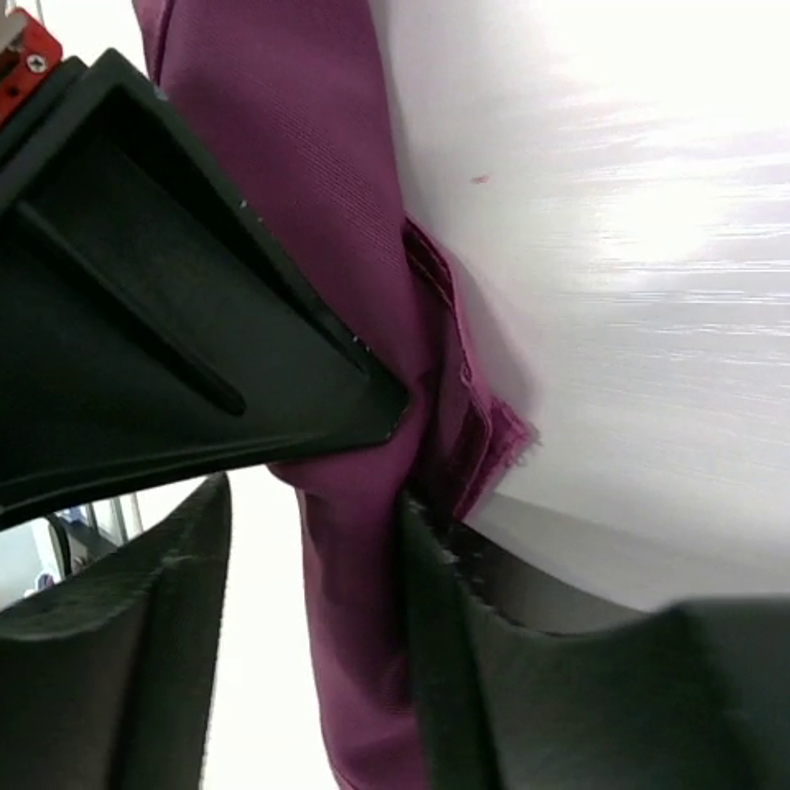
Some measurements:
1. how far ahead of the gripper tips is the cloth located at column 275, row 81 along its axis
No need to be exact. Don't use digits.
Four centimetres
